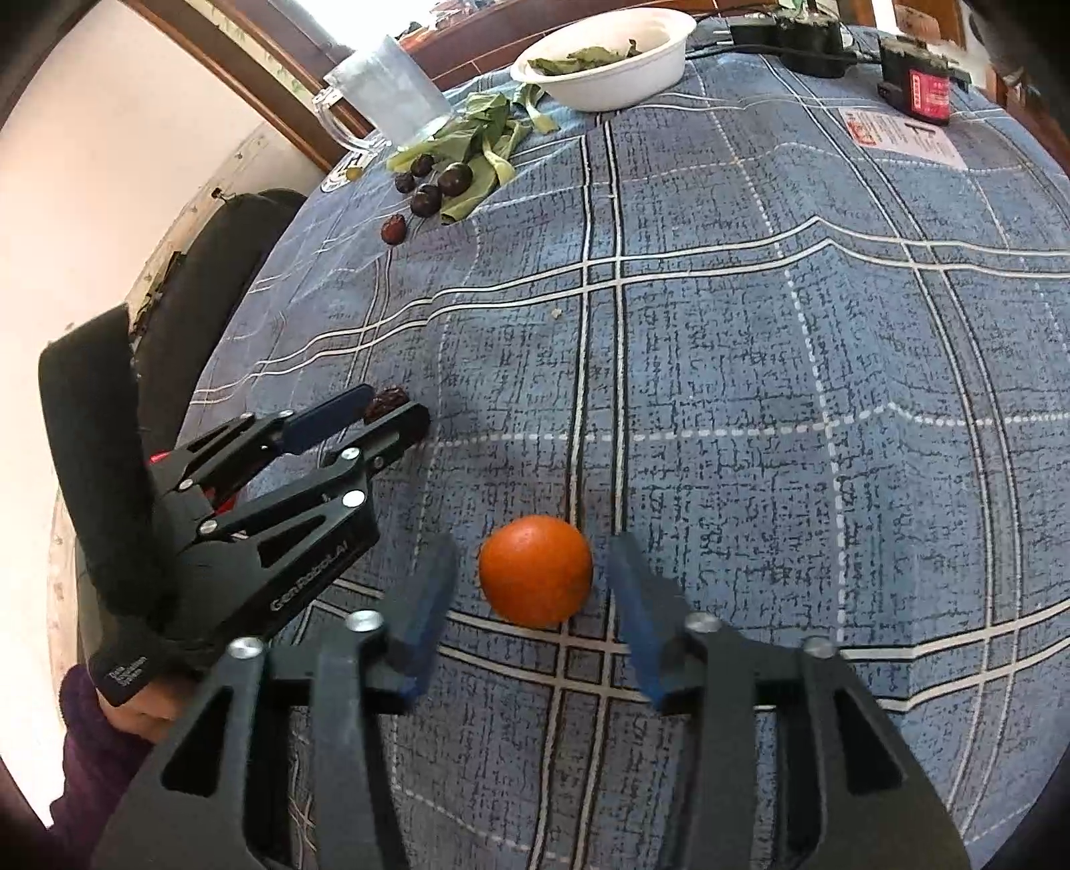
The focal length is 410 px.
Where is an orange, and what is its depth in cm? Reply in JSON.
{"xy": [536, 570], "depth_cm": 10.2}
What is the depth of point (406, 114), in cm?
29.1
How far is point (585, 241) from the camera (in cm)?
17.4
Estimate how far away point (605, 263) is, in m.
0.163
